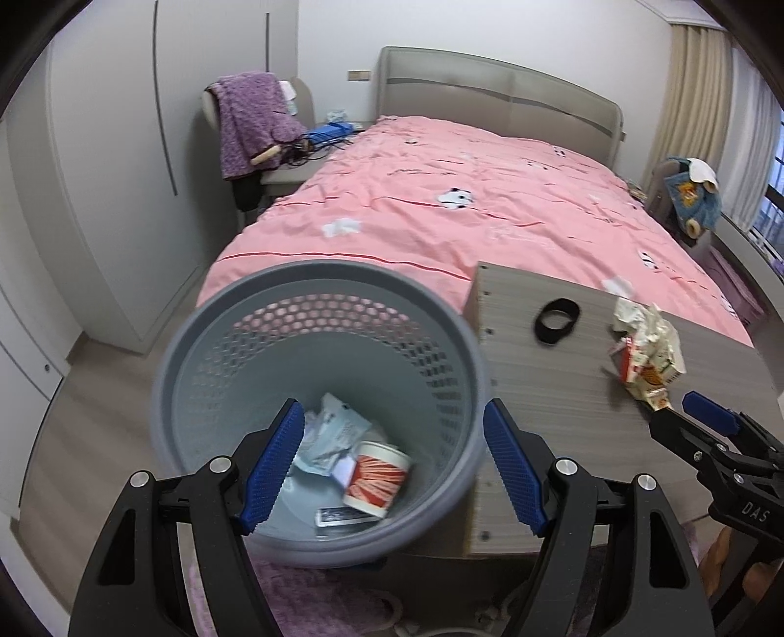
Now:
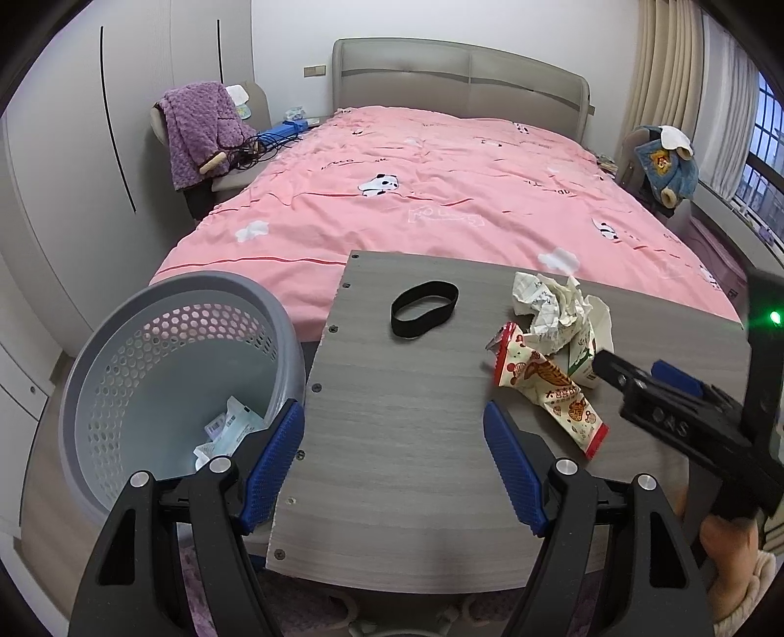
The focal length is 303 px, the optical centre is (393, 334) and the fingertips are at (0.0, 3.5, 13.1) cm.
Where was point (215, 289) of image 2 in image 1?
[351, 279]
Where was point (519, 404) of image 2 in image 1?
[627, 398]
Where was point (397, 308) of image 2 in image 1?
[539, 317]
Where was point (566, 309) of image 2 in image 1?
[650, 329]
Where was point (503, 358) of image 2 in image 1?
[629, 362]
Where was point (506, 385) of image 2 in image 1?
[630, 382]
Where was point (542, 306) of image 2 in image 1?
[639, 325]
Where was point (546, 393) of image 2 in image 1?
[647, 390]
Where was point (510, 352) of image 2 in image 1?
[633, 357]
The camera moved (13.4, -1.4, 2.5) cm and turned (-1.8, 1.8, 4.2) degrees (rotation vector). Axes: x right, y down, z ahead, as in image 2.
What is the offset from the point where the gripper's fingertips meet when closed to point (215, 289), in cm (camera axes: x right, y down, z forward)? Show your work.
Match in image 1: (351, 279)
Lens distortion: too large to triangulate
Estimated depth ≈ 27.1 cm
Right of the camera ≈ -18.4 cm
Down from the camera ≈ -4.7 cm
From the fingertips = (right, down, depth) - fingertips = (-18.4, -4.7, 27.1) - (0.0, 3.5, 13.1) = (-18.4, -8.2, 14.0) cm
If I closed now, would that point be between the fingertips? no
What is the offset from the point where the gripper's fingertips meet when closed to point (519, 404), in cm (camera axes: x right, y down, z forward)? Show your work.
Match in image 1: (627, 398)
Lens distortion: too large to triangulate
Estimated depth ≈ 21.6 cm
Right of the camera ≈ 9.7 cm
Down from the camera ≈ 5.4 cm
From the fingertips = (right, down, depth) - fingertips = (9.7, 5.4, 21.6) - (0.0, 3.5, 13.1) = (9.7, 1.9, 8.5) cm
If I closed now, would that point be between the fingertips? no
